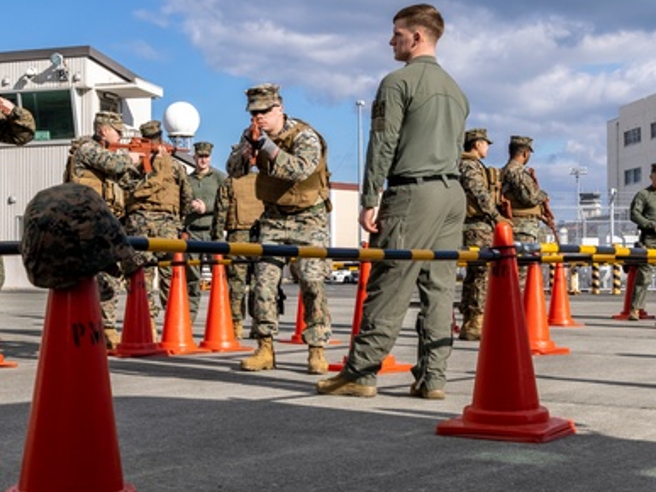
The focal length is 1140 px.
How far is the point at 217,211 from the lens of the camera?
41.6 ft

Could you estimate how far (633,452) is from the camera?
4746 mm

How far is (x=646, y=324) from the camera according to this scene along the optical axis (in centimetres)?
1484

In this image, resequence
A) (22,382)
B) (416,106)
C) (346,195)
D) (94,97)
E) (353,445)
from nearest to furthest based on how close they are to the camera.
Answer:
(353,445)
(416,106)
(22,382)
(94,97)
(346,195)

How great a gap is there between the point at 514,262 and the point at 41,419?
106 inches

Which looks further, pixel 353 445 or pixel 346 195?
pixel 346 195

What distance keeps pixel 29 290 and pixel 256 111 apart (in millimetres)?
26279

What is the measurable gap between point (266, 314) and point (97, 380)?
496cm

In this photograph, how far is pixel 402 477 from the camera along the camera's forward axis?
4.20 m

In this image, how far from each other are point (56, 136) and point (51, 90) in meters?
1.42

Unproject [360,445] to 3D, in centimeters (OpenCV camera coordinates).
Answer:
(13, 84, 488)

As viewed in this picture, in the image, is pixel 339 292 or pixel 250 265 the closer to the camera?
pixel 250 265

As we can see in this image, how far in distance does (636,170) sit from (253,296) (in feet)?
218

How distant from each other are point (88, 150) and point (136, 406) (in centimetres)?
326

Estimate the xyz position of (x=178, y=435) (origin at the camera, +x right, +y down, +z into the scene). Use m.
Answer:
(-0.67, 0.84, 5.09)

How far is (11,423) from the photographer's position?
5495 mm

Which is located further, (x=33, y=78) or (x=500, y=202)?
(x=33, y=78)

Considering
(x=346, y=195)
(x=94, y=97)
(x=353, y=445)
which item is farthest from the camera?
(x=346, y=195)

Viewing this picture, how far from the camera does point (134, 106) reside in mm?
35126

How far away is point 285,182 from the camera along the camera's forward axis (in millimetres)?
7959

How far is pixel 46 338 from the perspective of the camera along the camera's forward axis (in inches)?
137

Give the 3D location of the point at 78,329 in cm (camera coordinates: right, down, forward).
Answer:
(-76, 25, 345)

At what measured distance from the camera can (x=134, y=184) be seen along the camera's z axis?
960 centimetres
